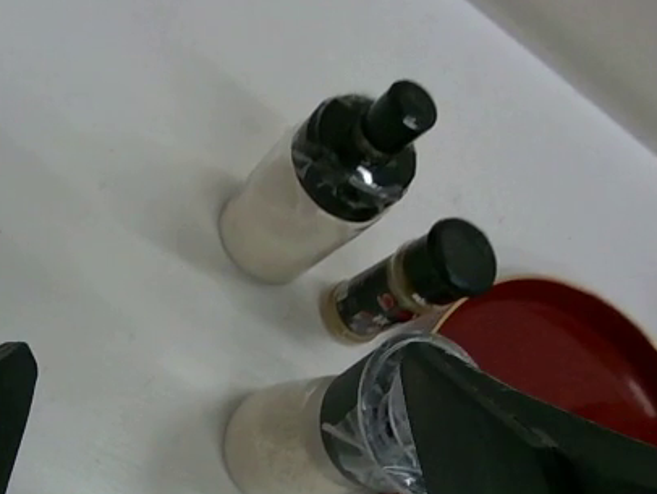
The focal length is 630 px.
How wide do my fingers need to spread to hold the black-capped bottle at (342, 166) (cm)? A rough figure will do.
about 6 cm

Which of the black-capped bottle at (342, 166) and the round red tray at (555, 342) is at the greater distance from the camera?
the round red tray

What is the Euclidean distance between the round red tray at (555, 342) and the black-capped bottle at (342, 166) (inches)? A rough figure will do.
about 11 in

